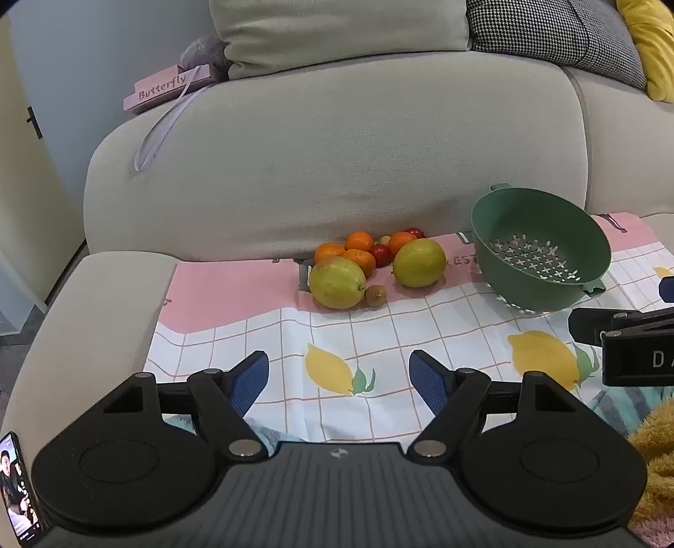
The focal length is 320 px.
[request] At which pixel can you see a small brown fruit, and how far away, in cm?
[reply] x=375, y=295, 36.8 cm
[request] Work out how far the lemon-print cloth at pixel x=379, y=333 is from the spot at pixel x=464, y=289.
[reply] 12.0 cm
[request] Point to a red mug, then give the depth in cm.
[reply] not in the image
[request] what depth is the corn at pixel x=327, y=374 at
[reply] not visible
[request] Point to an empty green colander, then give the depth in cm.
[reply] x=539, y=257, 39.1 cm
